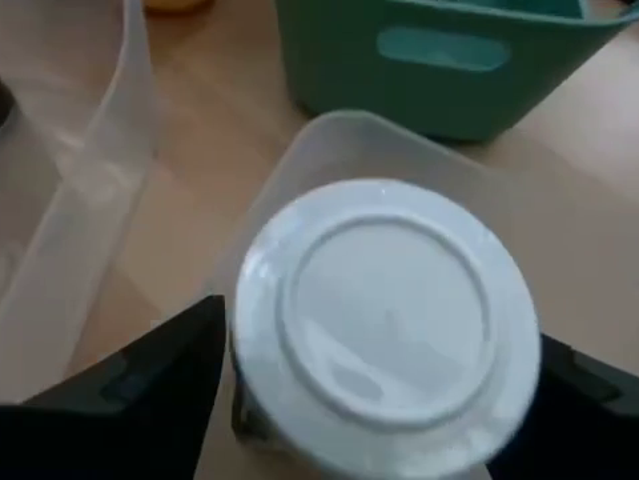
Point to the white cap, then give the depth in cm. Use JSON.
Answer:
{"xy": [386, 310], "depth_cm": 6.8}

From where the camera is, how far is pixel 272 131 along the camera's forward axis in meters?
0.210

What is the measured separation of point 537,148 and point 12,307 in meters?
0.245

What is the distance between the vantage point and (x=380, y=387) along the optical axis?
0.207ft

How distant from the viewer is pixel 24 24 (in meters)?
0.229

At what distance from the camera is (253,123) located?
0.692 feet

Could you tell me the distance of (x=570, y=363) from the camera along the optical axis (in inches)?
2.83

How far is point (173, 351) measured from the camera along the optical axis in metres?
0.070

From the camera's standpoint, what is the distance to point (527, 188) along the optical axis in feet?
0.680

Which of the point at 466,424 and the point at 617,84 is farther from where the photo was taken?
the point at 617,84

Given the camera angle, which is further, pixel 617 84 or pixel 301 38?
pixel 617 84

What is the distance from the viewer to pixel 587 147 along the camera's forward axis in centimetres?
22.2

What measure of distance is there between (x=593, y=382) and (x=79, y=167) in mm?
202

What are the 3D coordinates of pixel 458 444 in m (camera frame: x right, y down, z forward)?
(0.020, 0.029, 0.063)

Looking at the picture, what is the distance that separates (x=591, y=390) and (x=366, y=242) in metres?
0.039

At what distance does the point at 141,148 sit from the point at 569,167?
0.675 ft

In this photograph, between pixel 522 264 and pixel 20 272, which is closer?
pixel 20 272

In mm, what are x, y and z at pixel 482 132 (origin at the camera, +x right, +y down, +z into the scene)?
(75, -50, 203)
